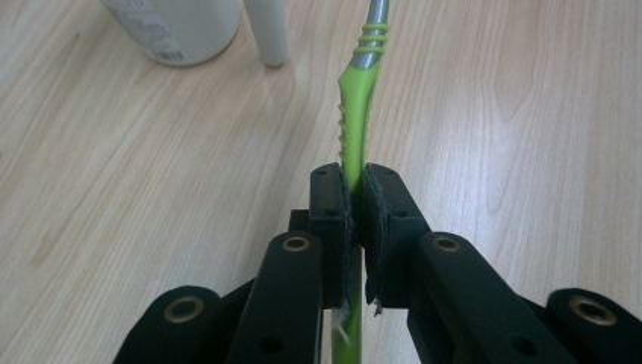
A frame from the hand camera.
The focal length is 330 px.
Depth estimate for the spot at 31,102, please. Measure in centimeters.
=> approximately 20 centimeters
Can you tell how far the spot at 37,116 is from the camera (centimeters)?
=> approximately 20 centimeters
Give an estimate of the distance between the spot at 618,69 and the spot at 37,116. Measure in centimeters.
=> approximately 36 centimeters
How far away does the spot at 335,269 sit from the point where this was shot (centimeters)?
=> approximately 8 centimeters
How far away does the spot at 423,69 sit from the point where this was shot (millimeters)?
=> approximately 206 millimeters
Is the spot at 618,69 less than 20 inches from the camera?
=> yes
